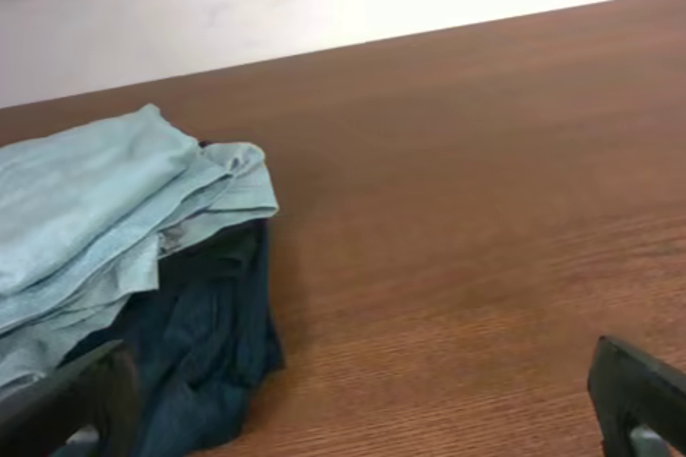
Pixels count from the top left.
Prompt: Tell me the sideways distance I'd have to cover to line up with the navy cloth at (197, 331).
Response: Around 0.092 metres left.

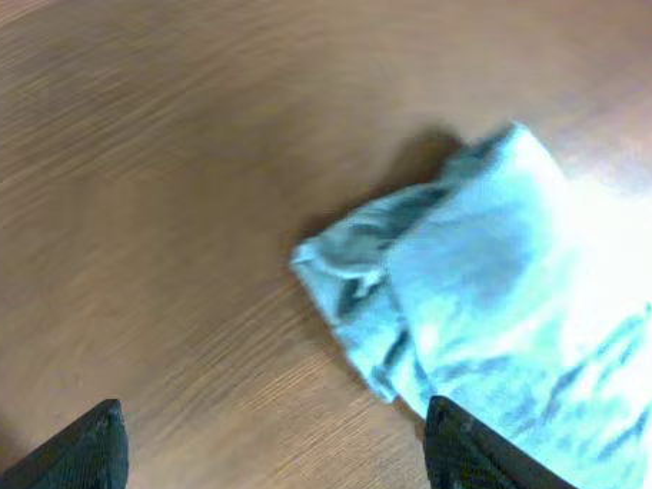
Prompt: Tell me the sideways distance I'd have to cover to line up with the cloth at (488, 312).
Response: Around 0.134 metres right.

